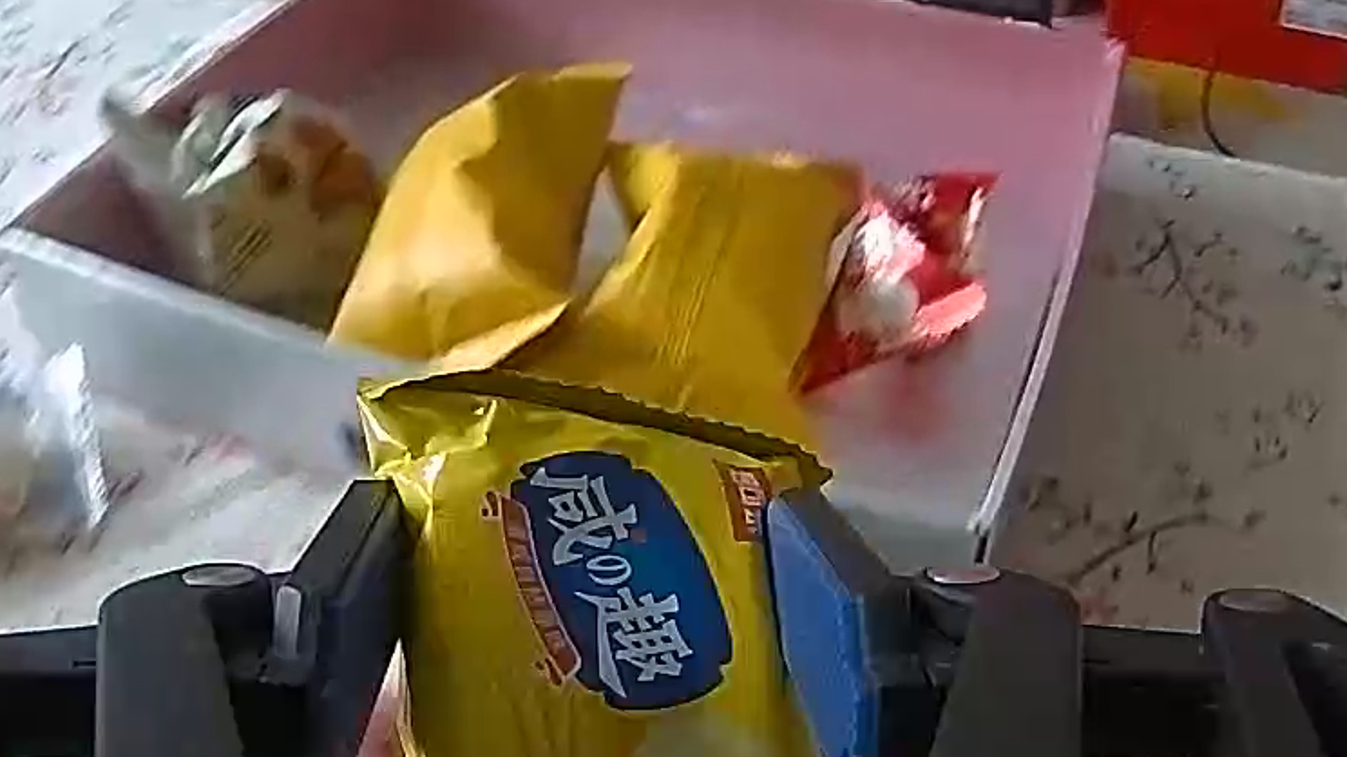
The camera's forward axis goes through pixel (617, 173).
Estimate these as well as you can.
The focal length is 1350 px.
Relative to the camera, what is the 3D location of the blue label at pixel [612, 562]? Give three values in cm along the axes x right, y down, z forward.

(0.2, 3.4, 12.0)

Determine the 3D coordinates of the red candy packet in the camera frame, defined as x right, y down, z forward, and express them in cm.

(7.4, 2.3, 31.5)

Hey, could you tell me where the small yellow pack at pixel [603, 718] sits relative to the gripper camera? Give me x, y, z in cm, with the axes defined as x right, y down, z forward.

(0.1, 4.6, 11.3)

